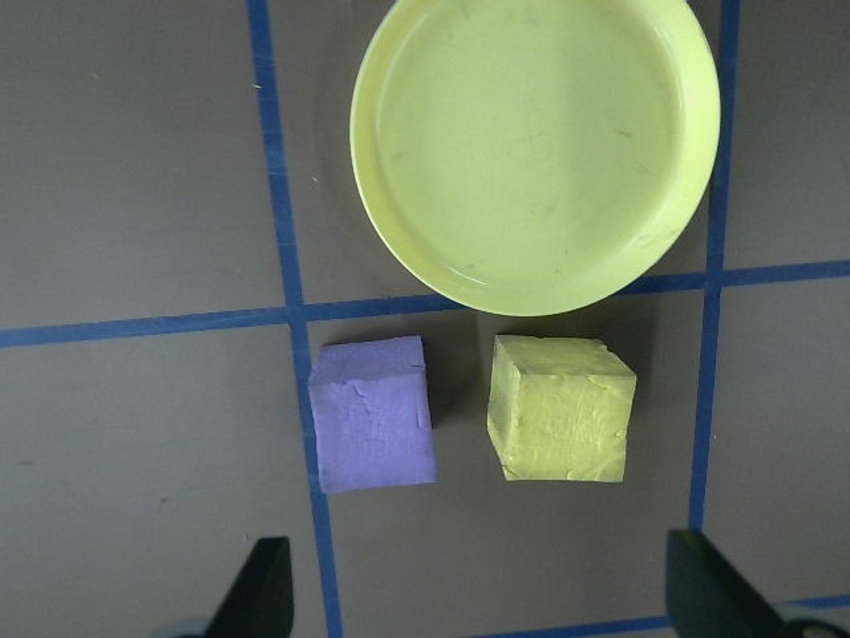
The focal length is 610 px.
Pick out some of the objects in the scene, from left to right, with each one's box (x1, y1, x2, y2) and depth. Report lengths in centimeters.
- purple cube: [309, 336, 436, 493], 29.8 cm
- yellow plate: [351, 0, 720, 315], 31.8 cm
- yellow cube: [487, 335, 636, 482], 30.1 cm

